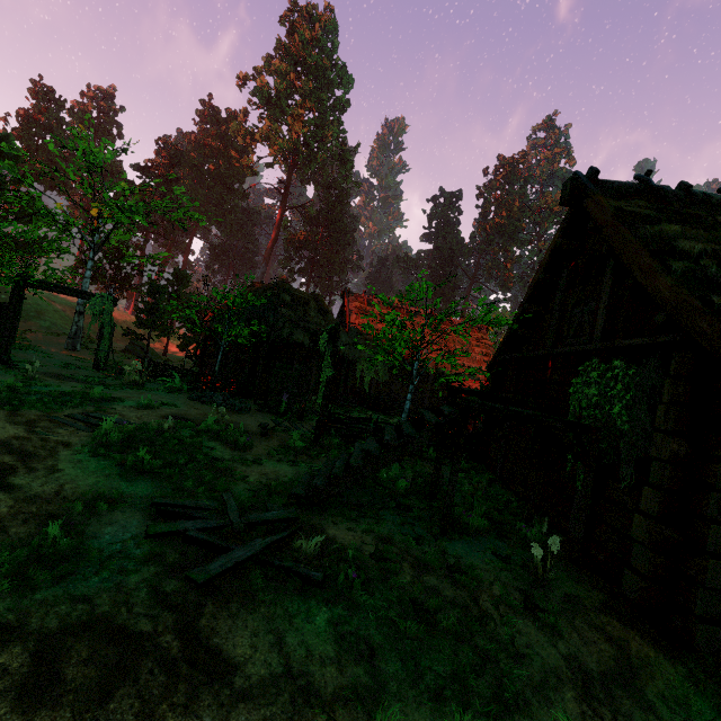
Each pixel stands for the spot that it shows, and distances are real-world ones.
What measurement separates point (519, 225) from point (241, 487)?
6594 cm

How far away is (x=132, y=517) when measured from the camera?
15.8 ft

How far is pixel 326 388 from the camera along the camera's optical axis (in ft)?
35.9

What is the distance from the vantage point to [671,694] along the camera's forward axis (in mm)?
3705

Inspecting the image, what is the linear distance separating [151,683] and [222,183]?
66.5m

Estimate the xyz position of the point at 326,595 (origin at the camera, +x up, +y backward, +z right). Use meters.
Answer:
(-2.58, -3.96, -0.38)

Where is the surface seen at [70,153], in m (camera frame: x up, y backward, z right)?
(26.66, -46.50, -37.42)

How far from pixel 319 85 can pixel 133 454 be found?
6309 cm

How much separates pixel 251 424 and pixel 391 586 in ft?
28.4

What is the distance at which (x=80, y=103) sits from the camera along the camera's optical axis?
167 ft

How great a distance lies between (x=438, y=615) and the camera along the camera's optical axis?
4062 mm

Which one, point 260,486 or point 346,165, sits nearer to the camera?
point 260,486

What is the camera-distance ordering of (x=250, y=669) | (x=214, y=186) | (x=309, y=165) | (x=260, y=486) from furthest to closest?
(x=214, y=186), (x=309, y=165), (x=260, y=486), (x=250, y=669)

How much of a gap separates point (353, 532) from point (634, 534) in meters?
3.79

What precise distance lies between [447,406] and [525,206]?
221ft

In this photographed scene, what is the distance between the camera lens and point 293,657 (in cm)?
323

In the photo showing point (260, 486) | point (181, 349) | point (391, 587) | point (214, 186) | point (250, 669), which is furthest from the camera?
point (214, 186)

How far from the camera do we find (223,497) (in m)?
5.54

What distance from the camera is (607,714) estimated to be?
3.48 metres

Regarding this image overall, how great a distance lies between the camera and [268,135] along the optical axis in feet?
166

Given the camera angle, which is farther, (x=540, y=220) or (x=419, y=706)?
(x=540, y=220)

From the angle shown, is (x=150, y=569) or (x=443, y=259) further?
(x=443, y=259)

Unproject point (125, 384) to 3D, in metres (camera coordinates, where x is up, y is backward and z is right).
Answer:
(-1.00, -14.91, -9.72)
